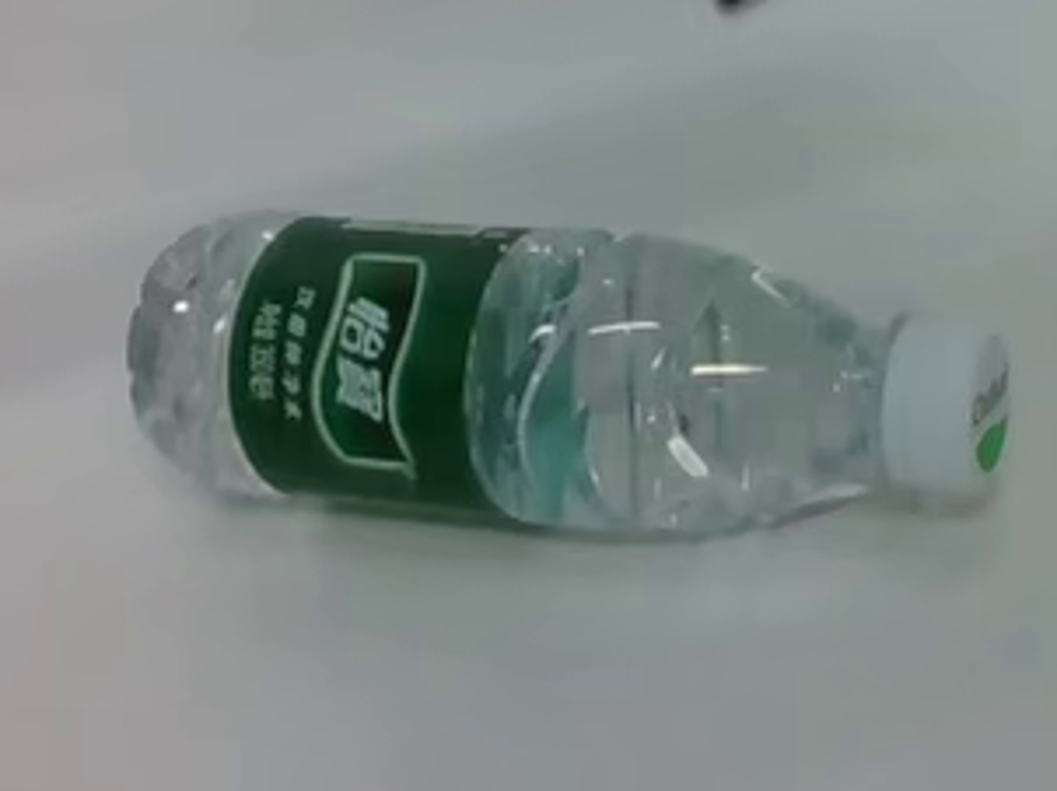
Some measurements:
distance camera to the bottle at pixel <530, 376>: 40.4 cm
the bottle at pixel <530, 376> real-world length: 18.1 cm
required jaw opening for the bottle at pixel <530, 376>: 6.0 cm
depth of the white cap at pixel <950, 369>: 39.1 cm
